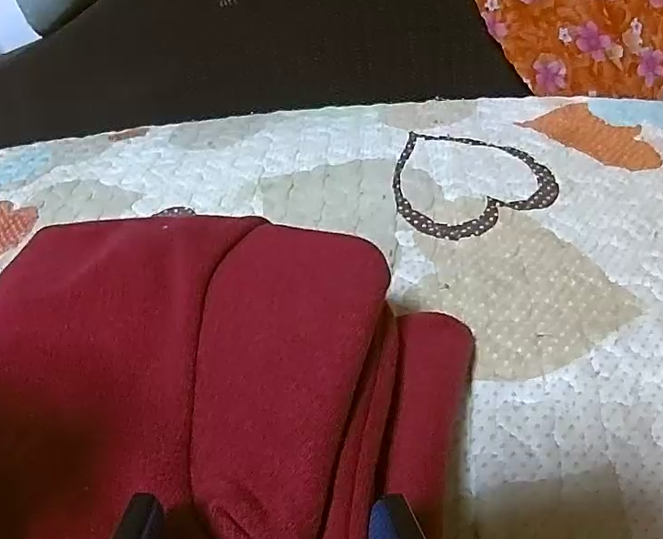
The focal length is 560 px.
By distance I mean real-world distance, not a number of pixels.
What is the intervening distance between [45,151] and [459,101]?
39.3cm

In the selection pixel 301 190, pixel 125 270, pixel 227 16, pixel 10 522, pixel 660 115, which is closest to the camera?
pixel 10 522

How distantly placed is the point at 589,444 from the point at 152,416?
0.515 feet

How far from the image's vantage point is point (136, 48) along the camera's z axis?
49.7 cm

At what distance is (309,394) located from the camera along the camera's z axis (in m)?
0.149

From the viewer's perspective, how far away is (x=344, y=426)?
145 millimetres

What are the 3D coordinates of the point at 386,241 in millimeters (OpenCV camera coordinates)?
(29, -15, 303)

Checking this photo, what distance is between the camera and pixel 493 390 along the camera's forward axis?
214 mm

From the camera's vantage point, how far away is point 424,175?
0.352 meters

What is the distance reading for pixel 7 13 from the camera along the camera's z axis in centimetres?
61.6

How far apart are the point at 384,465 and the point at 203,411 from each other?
5.3 cm

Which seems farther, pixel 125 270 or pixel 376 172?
pixel 376 172

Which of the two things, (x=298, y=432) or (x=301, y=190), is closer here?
(x=298, y=432)

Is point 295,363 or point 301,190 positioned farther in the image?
point 301,190

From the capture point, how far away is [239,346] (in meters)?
0.165

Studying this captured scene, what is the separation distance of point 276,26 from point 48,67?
0.256 metres

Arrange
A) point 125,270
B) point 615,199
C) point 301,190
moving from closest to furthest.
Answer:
point 125,270 → point 615,199 → point 301,190

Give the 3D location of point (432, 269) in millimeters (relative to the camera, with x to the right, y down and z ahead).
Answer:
(50, -1, 279)

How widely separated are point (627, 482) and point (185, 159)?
1.190ft

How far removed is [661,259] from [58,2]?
0.568 meters

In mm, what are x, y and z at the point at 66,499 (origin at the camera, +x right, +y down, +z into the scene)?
(-73, 62, 133)

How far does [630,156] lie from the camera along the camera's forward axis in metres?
0.352

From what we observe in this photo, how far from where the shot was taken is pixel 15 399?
0.163 meters
